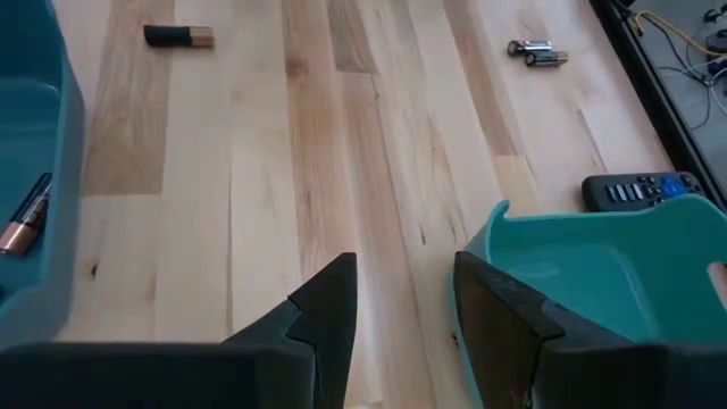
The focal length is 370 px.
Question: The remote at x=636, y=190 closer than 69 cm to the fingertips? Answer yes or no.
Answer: Yes.

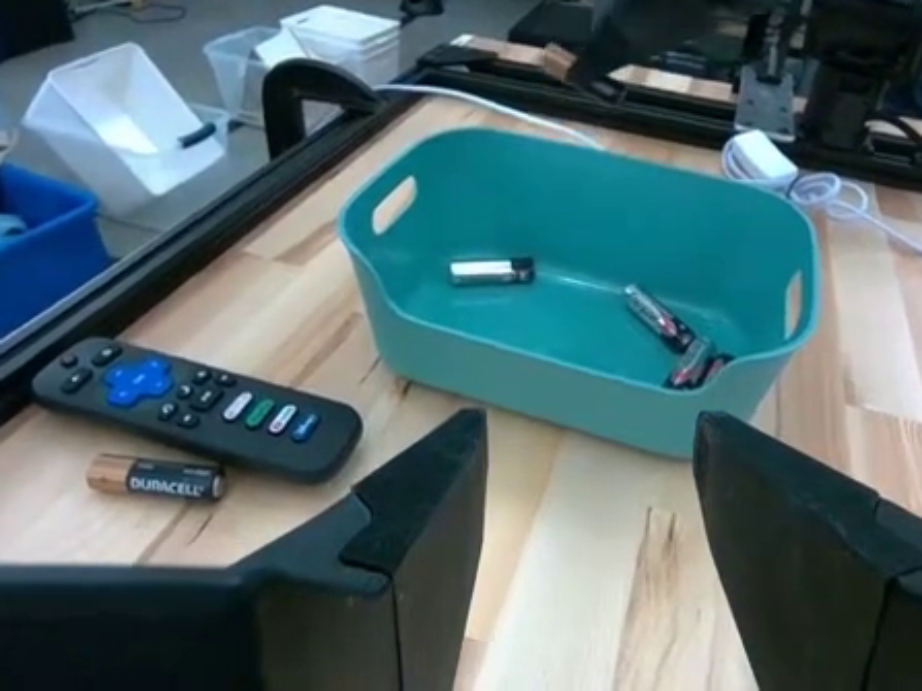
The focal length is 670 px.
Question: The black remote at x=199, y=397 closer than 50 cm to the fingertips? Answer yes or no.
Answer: Yes.

